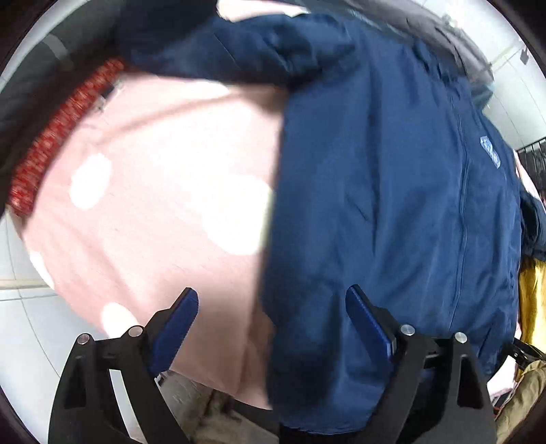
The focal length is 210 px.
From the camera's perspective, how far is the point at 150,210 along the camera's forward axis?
16.7 centimetres

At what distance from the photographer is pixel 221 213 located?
6.87 inches

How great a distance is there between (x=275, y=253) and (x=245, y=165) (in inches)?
3.27

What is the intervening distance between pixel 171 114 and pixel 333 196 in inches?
7.49

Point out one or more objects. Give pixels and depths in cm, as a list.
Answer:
- pink dotted blanket [164,219]: 16.8 cm

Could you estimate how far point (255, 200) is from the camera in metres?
0.178

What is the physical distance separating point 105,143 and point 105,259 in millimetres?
135

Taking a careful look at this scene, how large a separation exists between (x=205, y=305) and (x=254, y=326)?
4.5 cm

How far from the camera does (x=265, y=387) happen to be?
0.153 m

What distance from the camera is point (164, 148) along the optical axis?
17.7 centimetres

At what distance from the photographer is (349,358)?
15.1 centimetres

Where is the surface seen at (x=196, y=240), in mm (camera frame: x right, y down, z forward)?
(-62, 9, 170)

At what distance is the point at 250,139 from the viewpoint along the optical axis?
0.187 meters

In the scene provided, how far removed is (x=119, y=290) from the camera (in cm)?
15.8

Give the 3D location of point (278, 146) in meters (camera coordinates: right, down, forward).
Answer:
(0.009, -0.081, 0.188)
